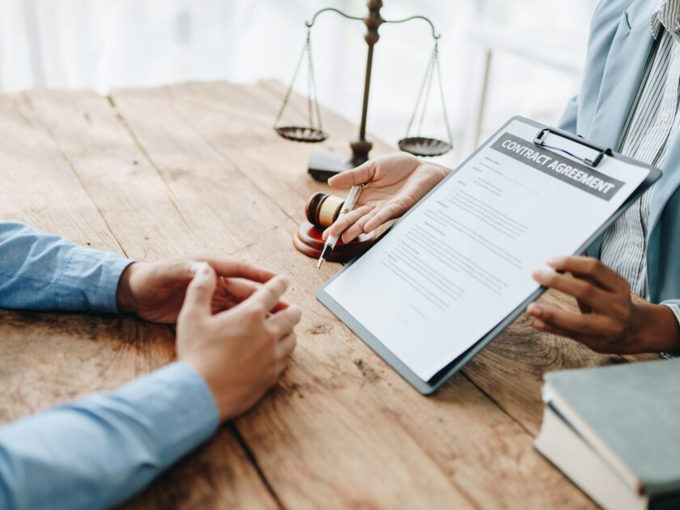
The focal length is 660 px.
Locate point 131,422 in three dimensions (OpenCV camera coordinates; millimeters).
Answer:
(-208, 167, 657)

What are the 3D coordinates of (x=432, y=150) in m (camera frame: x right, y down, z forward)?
(0.20, -0.23, 1.44)

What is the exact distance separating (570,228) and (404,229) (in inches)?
10.1

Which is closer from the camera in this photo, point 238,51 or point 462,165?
point 462,165

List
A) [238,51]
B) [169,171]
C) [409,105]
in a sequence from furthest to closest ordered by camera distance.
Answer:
1. [409,105]
2. [238,51]
3. [169,171]

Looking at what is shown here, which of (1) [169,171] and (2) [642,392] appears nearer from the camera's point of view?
(2) [642,392]

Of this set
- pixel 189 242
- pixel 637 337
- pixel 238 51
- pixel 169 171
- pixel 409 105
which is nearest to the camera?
pixel 637 337

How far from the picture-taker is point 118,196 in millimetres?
1279

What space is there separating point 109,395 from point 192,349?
10 centimetres

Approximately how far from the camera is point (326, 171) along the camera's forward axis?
144 centimetres

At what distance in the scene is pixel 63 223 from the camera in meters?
1.16

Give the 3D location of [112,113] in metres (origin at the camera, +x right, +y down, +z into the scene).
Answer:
(-0.60, -0.37, 1.72)

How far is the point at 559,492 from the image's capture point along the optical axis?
680 mm

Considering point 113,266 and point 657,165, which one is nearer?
point 113,266

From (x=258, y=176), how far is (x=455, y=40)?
265cm

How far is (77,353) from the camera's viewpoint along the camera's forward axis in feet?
2.75

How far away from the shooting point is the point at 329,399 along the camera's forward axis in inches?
31.2

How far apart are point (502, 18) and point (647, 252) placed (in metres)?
3.00

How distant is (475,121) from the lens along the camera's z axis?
3861 mm

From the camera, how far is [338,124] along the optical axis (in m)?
1.83

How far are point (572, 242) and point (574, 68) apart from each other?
2.33 m

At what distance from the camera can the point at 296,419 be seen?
0.76 metres

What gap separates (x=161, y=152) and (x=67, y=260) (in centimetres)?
62
